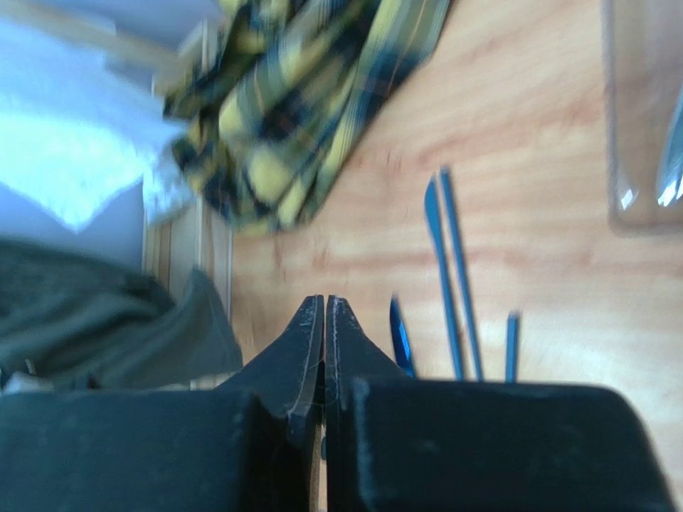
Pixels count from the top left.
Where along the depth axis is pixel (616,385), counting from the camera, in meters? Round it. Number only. 0.30
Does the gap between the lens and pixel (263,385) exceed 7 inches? No
